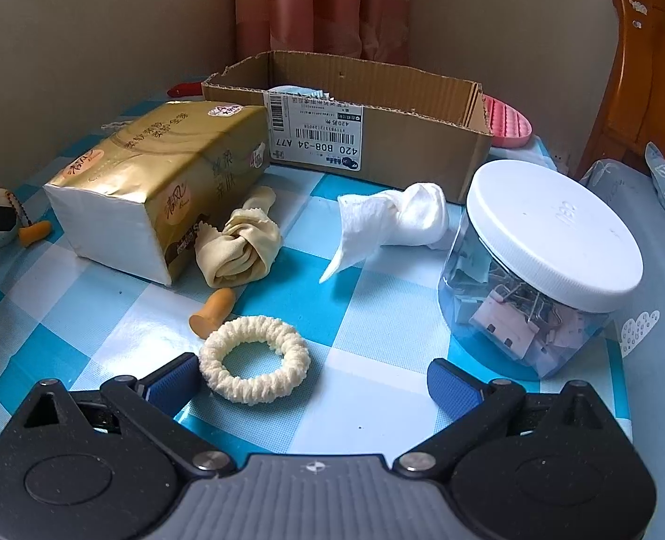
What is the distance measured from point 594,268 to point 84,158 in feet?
0.902

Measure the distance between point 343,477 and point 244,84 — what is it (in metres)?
0.336

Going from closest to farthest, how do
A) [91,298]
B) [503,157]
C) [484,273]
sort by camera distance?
1. [484,273]
2. [91,298]
3. [503,157]

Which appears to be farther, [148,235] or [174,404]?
[148,235]

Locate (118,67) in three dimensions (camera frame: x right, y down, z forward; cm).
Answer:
(-28.6, -28.0, 35.0)

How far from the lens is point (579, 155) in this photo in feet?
3.046

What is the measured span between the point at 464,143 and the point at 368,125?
0.222 ft

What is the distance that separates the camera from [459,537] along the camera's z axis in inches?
1.46

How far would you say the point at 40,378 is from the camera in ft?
0.426

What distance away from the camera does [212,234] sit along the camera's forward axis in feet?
0.570

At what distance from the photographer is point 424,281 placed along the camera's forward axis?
0.197 m

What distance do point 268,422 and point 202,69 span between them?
0.613m

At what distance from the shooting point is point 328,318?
6.88 inches

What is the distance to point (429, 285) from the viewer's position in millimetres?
195

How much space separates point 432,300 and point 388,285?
26mm

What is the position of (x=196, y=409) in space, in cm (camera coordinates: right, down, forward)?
(-5.8, 6.0, 13.4)

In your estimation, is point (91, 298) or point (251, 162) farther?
point (251, 162)

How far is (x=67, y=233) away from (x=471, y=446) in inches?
9.38

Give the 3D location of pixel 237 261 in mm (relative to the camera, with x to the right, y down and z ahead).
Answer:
(-47, -5, 171)

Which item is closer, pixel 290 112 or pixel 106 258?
pixel 106 258

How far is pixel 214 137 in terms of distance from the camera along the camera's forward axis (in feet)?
0.604

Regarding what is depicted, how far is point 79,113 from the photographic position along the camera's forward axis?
1.053 feet

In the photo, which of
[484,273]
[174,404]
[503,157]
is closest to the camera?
[174,404]
